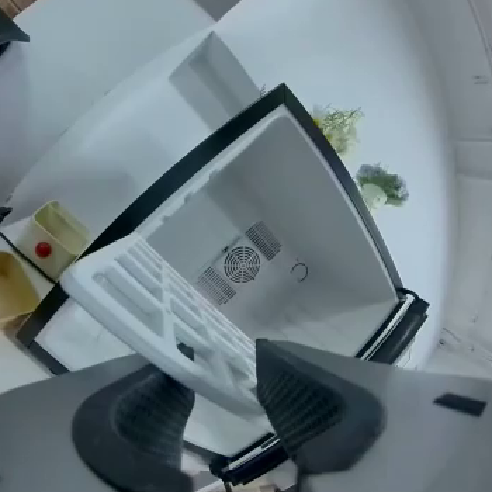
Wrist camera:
how wide the round fan grille located at (241, 264) is? A rough figure will do. Say it as you would aloud. -> Eight centimetres
